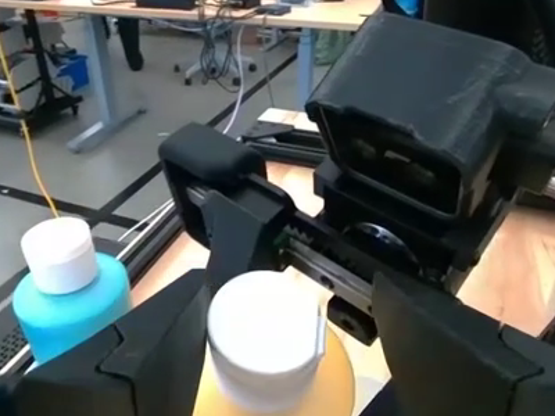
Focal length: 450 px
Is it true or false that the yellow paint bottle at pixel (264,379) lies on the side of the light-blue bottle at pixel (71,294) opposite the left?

True.

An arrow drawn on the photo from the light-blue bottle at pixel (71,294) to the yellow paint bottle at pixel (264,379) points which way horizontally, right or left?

Right.

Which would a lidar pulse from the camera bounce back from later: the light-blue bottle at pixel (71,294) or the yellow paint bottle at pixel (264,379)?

The light-blue bottle.

